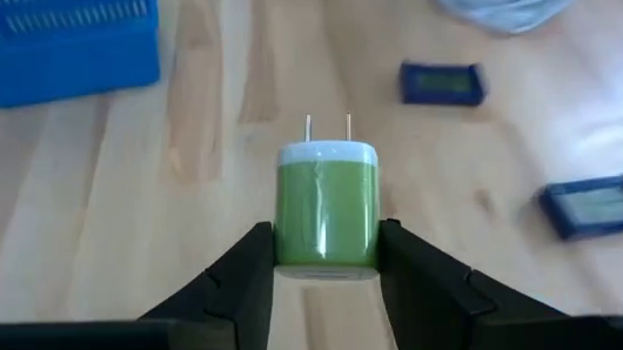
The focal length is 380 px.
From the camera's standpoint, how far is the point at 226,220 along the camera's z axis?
241 mm

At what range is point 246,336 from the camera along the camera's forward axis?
67 millimetres

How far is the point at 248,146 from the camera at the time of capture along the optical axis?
0.902 ft

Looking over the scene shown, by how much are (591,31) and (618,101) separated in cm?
9.3

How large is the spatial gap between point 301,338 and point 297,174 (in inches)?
5.30

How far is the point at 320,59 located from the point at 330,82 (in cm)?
3.0

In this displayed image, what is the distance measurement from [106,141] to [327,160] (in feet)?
0.75

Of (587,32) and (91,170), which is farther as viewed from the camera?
(587,32)

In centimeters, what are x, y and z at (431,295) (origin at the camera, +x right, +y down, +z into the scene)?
(2.2, 2.2, 7.2)

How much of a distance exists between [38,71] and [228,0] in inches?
7.39

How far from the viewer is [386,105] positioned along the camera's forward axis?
0.30m

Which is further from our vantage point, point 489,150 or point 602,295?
point 489,150

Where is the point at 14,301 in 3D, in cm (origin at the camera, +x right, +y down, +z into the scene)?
(-16.7, 7.1, 20.7)

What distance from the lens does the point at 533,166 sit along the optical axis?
0.27 m

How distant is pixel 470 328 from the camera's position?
6.0cm

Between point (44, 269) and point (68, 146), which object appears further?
point (68, 146)

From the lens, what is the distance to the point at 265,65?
324 mm

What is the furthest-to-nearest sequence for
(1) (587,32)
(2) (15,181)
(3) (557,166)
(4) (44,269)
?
(1) (587,32), (3) (557,166), (2) (15,181), (4) (44,269)

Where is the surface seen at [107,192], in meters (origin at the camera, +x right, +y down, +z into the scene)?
(-0.136, 0.011, 0.249)

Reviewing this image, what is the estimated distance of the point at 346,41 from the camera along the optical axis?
0.34 meters

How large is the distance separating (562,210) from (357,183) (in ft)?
0.65

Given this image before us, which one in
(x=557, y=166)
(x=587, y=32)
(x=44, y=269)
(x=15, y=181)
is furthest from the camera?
(x=587, y=32)

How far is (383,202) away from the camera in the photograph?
9.97 inches
